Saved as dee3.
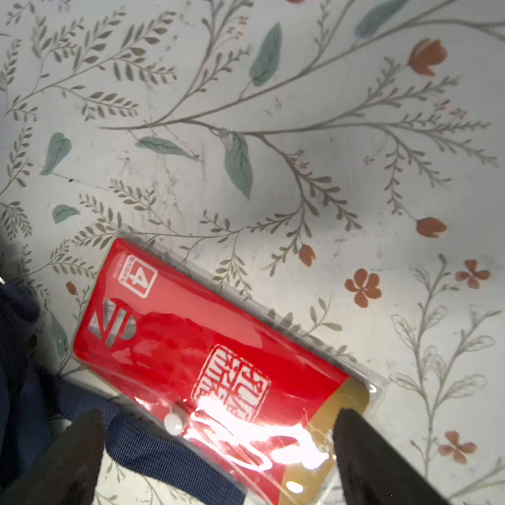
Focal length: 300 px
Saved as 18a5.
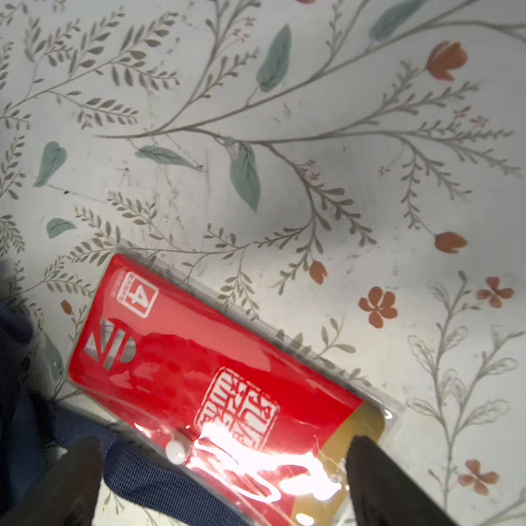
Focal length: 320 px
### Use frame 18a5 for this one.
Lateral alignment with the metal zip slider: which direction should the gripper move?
Left

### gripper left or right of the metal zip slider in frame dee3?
Right

